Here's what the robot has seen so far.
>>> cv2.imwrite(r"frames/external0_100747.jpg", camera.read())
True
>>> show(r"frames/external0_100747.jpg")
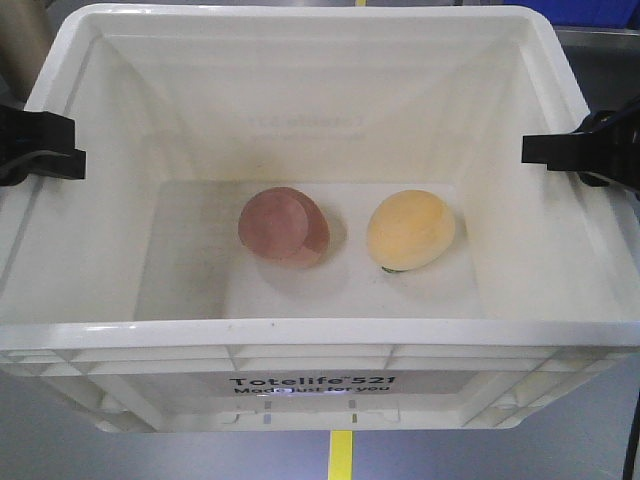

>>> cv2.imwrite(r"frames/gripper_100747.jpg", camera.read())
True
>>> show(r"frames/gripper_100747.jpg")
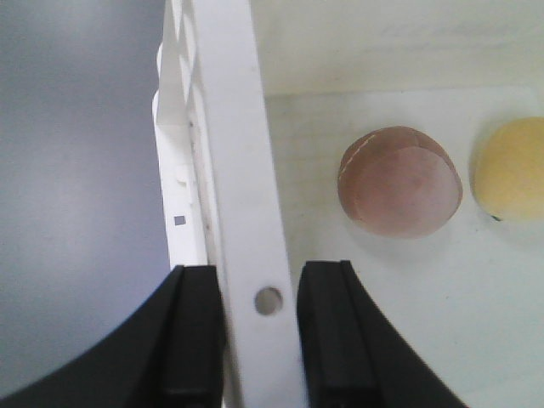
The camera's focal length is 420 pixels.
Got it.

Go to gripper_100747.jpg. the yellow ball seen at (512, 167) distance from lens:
33 centimetres
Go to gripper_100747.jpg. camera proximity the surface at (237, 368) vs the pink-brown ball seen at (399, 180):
The surface at (237, 368)
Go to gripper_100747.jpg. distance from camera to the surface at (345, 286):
9 centimetres
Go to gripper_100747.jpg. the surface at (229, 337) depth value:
8 centimetres
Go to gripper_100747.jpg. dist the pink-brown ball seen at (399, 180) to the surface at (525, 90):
22 centimetres
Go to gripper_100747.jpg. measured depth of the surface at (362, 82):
34 centimetres
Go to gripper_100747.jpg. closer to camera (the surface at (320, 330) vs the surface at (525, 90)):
The surface at (320, 330)
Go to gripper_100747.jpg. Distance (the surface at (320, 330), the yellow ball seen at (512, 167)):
32 centimetres
